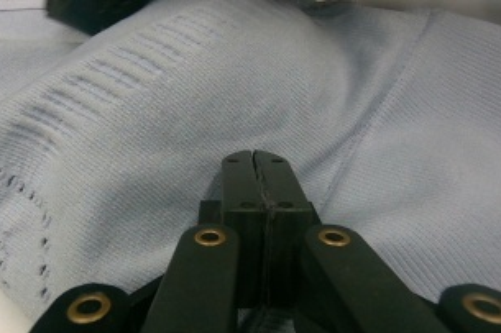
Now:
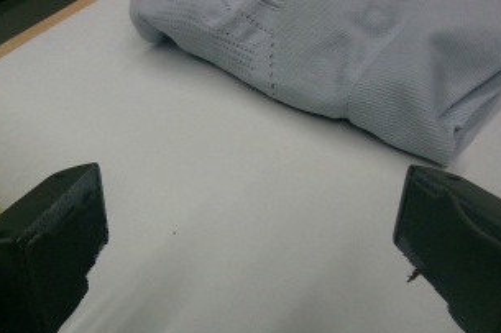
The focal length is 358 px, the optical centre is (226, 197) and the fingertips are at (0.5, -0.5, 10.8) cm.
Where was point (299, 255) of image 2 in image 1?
out of view
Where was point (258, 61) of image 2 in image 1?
[16, 273]
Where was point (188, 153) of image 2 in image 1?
out of view
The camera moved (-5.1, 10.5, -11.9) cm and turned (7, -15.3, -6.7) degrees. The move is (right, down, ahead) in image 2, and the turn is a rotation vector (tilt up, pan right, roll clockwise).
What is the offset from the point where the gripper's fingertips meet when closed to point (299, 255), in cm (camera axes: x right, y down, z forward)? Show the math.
Same point in image 1: out of view, so can't triangulate
Depth by eye ≈ 15.8 cm
Right of the camera = (x - centre x) · depth / focal length = (299 - 226) · 15.8 / 358 = 3.2 cm
Down from the camera = (y - centre y) · depth / focal length = (255 - 197) · 15.8 / 358 = 2.6 cm
From the fingertips = (right, down, depth) - fingertips = (3.2, 2.6, 15.8) - (0.5, -0.5, 10.8) = (2.7, 3.1, 5.0) cm
If I closed now, would that point be between the fingertips? no
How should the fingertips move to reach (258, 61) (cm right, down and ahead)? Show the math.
Same point in image 1: (16, 273)
Lens distortion: small
With the camera's turn undone = (16, 273) rotated by (-7, 15.3, 6.7) degrees = (117, 291)
Disparity in y = 291 - 61 = 230 px
Pixels from centre = 291 - 197 = 94 px
Depth = (focal length · move down - pixels from centre · move ahead) / disparity = (358 · 10.5 - 94 · (-11.9)) / 230 = (3759 - (-1118.6)) / 230 = 4877.6 / 230 = 21.2 cm
Right of the camera = (x - centre x) · depth / focal length = (258 - 226) · 21.2 / 358 = 1.9 cm
Down from the camera = (y - centre y) · depth / focal length = (61 - 197) · 21.2 / 358 = -8.1 cm
From the fingertips = (right, down, depth) - fingertips = (1.9, -8.1, 21.2) - (0.5, -0.5, 10.8) = (1.4, -7.6, 10.4) cm
If I closed now, would that point be between the fingertips? no
